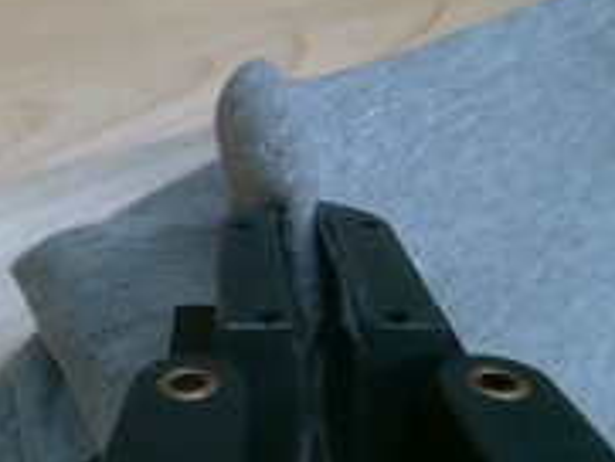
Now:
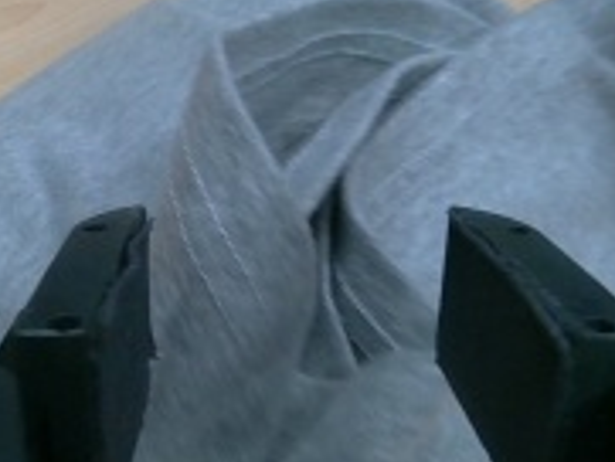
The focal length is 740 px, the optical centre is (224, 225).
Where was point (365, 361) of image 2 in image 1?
out of view
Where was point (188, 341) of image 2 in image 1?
hidden
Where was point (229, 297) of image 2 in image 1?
hidden
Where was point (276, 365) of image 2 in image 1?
out of view
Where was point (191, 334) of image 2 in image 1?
hidden
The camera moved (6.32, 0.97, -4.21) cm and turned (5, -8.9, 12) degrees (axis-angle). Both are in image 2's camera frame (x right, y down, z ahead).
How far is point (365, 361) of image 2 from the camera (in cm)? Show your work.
Match in image 1: out of view, so can't triangulate
Depth by eye ≈ 14.6 cm
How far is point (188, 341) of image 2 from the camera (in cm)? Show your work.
Match in image 1: hidden, so can't triangulate
Depth by eye ≈ 13.2 cm
